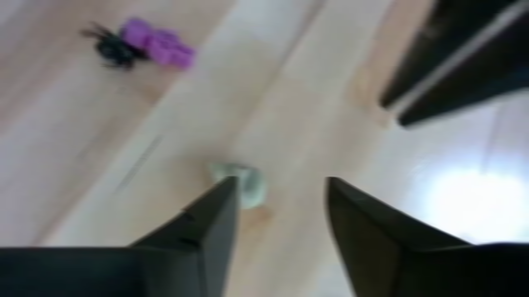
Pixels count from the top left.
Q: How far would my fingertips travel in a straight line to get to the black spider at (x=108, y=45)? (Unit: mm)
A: 112
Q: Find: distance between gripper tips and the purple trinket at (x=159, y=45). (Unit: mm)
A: 95
